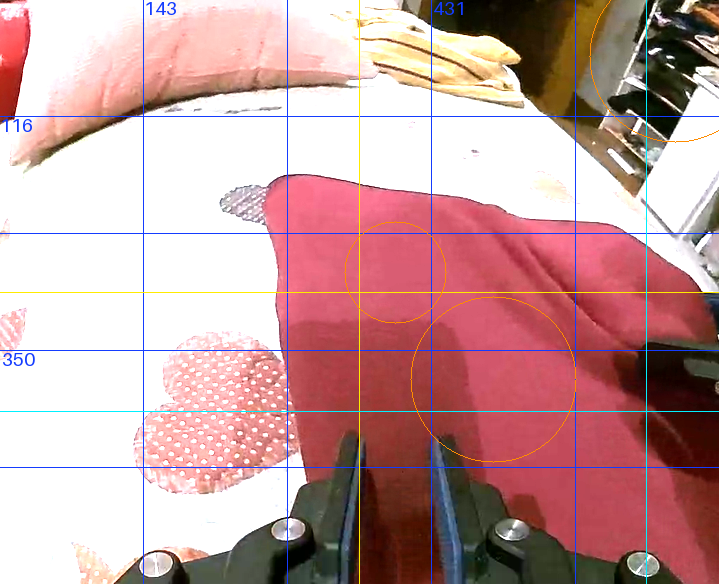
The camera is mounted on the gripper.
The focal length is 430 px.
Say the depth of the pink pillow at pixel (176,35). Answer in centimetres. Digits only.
34.7
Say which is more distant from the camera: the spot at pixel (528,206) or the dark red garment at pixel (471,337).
spot at pixel (528,206)
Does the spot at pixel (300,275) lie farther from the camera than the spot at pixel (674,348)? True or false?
true
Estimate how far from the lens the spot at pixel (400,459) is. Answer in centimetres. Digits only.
13.8
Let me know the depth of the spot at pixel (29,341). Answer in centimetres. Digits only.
20.6
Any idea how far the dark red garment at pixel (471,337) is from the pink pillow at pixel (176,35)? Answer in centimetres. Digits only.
39.8
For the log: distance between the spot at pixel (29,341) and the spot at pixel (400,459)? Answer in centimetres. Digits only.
22.8
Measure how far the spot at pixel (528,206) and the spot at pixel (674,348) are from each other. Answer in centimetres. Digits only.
25.1
